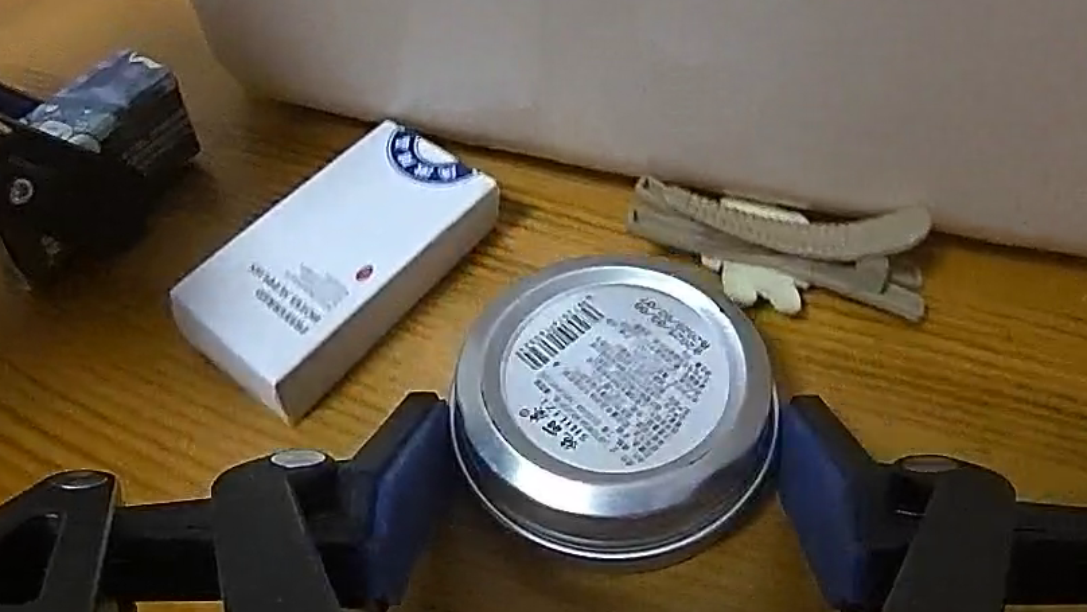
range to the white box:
17.6 cm.
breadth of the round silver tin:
4.4 cm.
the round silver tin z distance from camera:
13.7 cm.
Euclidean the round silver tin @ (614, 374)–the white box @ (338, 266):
6.4 cm.
